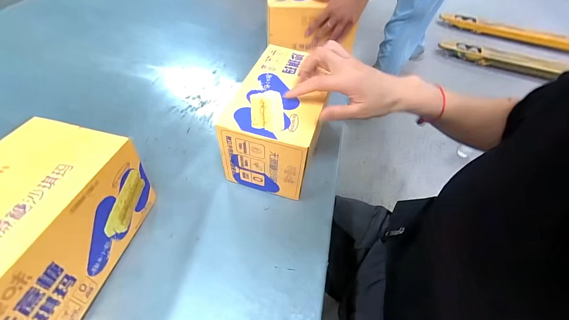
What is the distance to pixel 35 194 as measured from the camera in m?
0.25

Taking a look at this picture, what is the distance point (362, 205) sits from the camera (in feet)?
1.79

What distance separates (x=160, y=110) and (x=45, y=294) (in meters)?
0.36

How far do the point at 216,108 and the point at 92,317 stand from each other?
0.39 metres

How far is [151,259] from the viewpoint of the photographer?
13.74 inches

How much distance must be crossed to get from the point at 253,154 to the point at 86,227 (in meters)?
0.21

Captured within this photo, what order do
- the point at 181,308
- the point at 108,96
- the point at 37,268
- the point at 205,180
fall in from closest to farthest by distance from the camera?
the point at 37,268, the point at 181,308, the point at 205,180, the point at 108,96

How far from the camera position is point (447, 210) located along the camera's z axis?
15.42 inches

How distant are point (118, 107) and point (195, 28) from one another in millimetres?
390

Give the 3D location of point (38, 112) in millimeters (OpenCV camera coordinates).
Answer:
(-485, -93, 509)

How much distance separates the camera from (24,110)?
0.51 m

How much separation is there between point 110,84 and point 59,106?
0.333ft

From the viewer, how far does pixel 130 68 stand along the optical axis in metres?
0.60

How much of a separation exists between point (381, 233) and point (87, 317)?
449 millimetres

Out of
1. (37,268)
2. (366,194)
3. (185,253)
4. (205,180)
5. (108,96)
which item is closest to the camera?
(37,268)

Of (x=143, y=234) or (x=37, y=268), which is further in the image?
(x=143, y=234)

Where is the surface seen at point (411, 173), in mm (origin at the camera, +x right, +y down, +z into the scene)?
(580, 60, 1179)

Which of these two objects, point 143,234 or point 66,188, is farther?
point 143,234

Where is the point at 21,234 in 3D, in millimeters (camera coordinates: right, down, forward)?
(-228, 65, 224)

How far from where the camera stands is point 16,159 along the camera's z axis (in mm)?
276

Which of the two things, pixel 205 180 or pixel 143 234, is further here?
pixel 205 180

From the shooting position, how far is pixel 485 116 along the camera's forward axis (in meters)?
0.39

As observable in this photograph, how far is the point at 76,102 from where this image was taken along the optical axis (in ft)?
1.73
